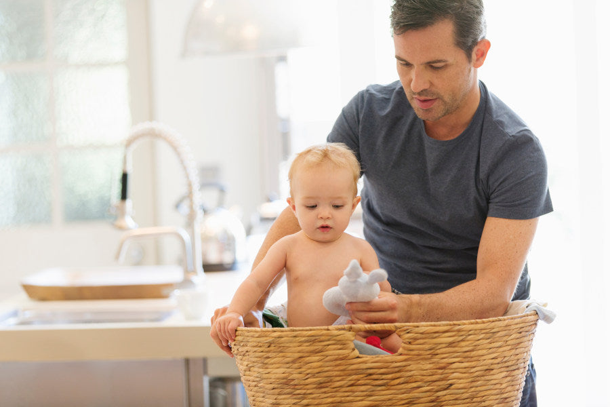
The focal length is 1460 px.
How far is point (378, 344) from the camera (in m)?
2.656
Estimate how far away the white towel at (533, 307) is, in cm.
255.8
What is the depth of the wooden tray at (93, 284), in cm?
352.6
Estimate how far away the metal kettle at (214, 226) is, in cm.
396.8
